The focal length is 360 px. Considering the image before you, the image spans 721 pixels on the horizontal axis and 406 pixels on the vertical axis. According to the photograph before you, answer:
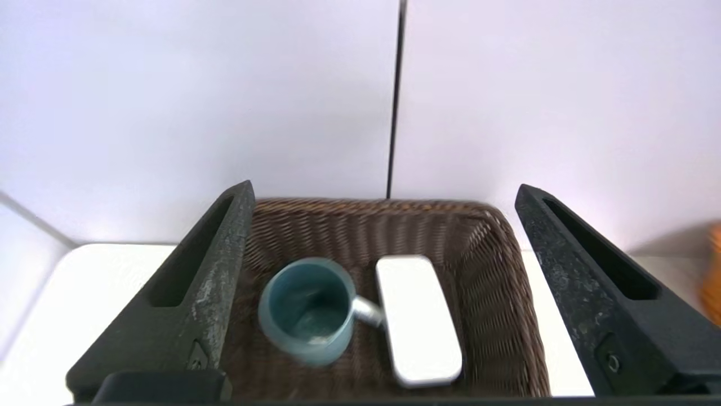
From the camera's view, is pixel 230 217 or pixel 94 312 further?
pixel 94 312

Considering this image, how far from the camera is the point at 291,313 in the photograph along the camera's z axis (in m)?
0.366

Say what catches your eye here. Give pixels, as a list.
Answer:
- blue mug (365, 309)

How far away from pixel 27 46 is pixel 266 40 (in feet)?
0.530

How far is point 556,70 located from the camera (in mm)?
242

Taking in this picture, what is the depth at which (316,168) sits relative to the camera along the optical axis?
336 millimetres

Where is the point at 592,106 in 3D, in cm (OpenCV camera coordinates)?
(17.2, -7.3, 26.6)

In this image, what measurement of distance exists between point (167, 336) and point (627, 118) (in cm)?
33.0

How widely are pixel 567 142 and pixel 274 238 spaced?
299mm

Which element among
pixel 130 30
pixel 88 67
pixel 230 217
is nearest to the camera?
pixel 230 217

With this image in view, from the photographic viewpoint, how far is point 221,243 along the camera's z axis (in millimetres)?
92

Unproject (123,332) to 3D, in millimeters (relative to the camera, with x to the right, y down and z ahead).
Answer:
(-44, 24, 67)

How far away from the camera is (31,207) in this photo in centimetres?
40.2

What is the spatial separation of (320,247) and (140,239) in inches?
9.56

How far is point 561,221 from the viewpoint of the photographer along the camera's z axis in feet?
0.335

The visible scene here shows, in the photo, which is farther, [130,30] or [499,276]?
[499,276]

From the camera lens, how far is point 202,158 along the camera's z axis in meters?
0.329

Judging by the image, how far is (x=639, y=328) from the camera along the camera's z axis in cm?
6.9
